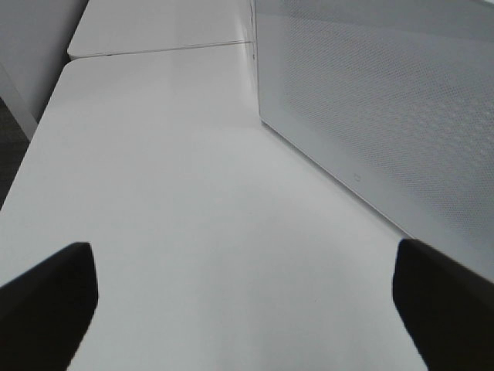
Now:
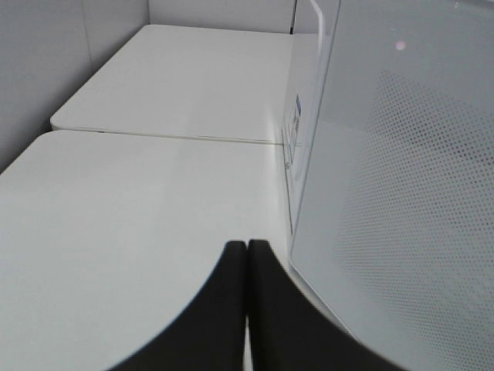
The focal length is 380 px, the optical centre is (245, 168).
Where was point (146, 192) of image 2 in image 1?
[156, 93]
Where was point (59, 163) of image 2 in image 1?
[87, 83]
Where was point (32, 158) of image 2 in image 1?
[66, 83]
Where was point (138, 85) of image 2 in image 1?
[126, 11]
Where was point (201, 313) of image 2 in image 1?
on the gripper
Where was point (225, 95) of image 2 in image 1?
[199, 7]
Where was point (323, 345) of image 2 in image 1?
on the gripper
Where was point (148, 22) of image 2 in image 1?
out of view
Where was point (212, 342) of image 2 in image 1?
on the gripper
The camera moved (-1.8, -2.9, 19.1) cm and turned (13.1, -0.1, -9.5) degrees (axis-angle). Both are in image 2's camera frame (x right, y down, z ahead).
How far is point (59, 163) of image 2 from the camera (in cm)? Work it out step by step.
Match in image 1: (87, 83)
Lens distortion: small
Without the rotation = (87, 83) rotated by (-13.1, 0.1, 9.5) degrees = (101, 147)
Parallax in x = 101 - 59 = 42 px
Pixels from centre = 101 - 245 = -144 px
Depth = (focal length * move right - pixels from centre * move ahead) / parallax = (380 * (-1.8) - (-144) * 19.1) / 42 = (-684 - (-2750.4)) / 42 = 2066.4 / 42 = 49.2 cm
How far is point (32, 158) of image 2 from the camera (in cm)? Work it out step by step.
Match in image 1: (66, 83)
Lens distortion: small
Without the rotation = (66, 83) rotated by (-13.1, 0.1, 9.5) degrees = (81, 144)
Parallax in x = 81 - 32 = 49 px
Pixels from centre = 81 - 245 = -164 px
Depth = (focal length * move right - pixels from centre * move ahead) / parallax = (380 * (-1.8) - (-164) * 19.1) / 49 = (-684 - (-3132.4)) / 49 = 2448.4 / 49 = 50.0 cm
